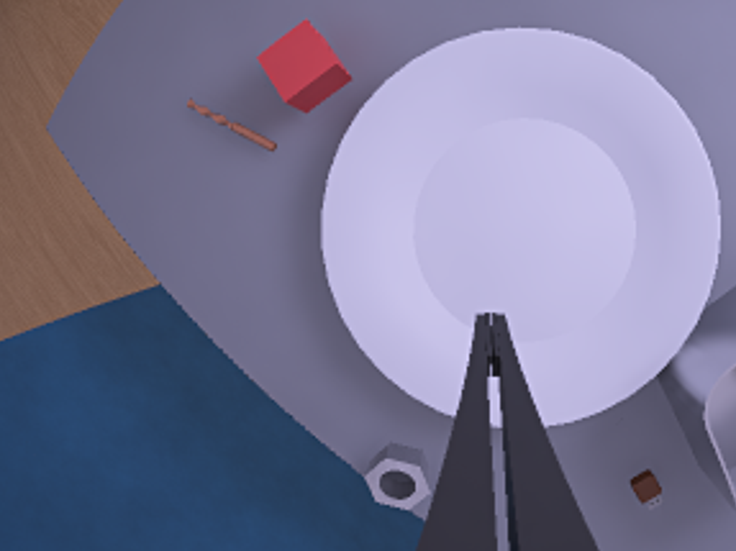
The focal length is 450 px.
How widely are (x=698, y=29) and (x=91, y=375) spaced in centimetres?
75.0

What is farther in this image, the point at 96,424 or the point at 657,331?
the point at 96,424

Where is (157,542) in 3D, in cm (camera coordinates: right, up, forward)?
(-26.3, -29.9, 42.6)

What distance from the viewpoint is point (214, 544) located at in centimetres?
47.6

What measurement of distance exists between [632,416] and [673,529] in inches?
4.99

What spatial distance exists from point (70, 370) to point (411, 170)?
549 mm

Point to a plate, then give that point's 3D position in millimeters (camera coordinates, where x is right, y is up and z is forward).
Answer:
(521, 221), at (87, 31, 243)

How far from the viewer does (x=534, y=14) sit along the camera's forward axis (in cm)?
22.4

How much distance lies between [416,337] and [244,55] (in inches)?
8.38

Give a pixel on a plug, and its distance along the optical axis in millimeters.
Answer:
(647,488), 246 millimeters

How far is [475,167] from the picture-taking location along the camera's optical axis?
0.24 meters

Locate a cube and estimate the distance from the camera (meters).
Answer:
(303, 67), 0.225 meters

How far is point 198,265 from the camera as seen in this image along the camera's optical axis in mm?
298

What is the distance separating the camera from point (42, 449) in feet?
1.33

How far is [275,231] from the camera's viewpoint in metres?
0.28

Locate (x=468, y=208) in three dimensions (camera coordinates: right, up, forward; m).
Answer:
(0.056, 0.038, 0.248)

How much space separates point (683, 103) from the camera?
211mm

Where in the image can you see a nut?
(393, 488)

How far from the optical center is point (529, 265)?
0.25m
